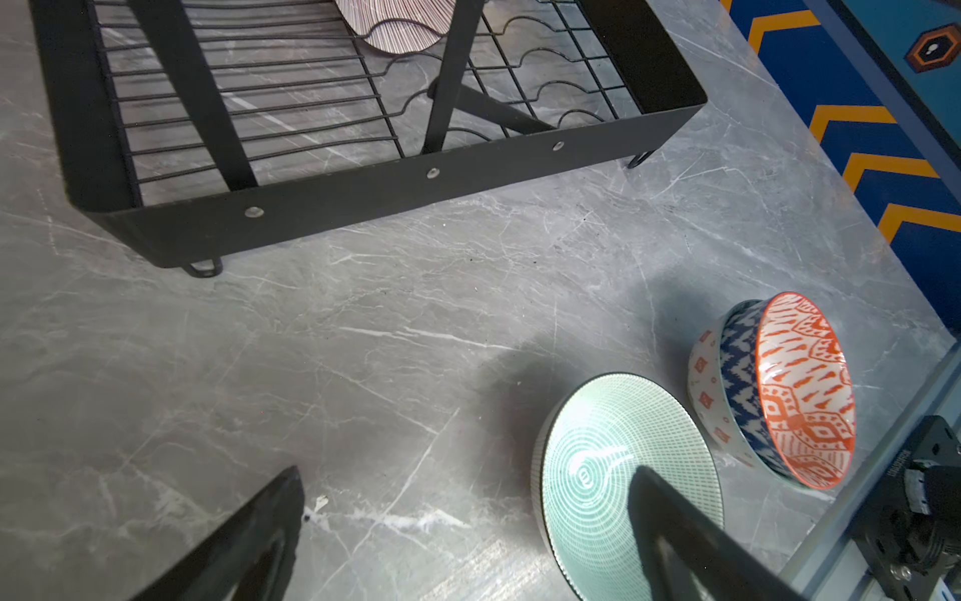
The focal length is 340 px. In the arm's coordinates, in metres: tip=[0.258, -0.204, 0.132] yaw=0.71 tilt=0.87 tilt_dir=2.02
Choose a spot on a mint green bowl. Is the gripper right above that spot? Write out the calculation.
Mint green bowl: at (618, 426)
Going straight down, the gripper lands at: (406, 459)
Gap right in the image ≈ 0.134 m
Gap up in the image ≈ 0.015 m
Image right, in the arm's axes = (cos(yaw), sin(yaw)) = (cos(0.71), sin(0.71)) = (0.758, 0.652)
Image up, in the arm's axes = (-sin(yaw), cos(yaw)) = (-0.652, 0.758)
Move = gap right * image right + gap up * image up = 0.134 * (0.758, 0.652) + 0.015 * (-0.652, 0.758) = (0.092, 0.099) m
New position = tip + move = (0.258, -0.204) + (0.092, 0.099) = (0.350, -0.105) m
Distance to move = sqrt(0.092^2 + 0.099^2) = 0.135 m
Lined up (within 0.02 m)? 0.135 >= 0.02, so no
